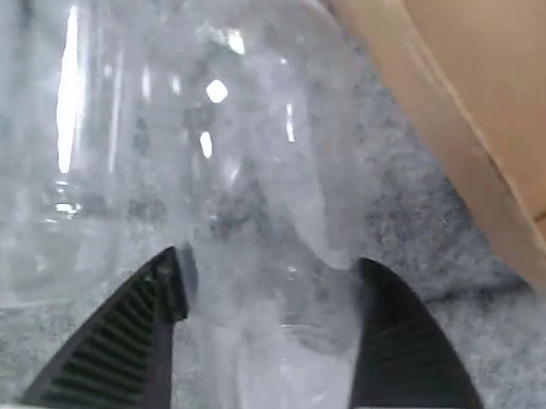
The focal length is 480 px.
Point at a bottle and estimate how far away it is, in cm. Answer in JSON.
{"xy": [251, 101], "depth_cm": 10.9}
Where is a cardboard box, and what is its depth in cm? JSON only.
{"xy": [479, 25], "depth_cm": 11.9}
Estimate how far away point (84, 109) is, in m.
0.118
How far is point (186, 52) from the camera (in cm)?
10.6
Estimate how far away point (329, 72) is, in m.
0.110
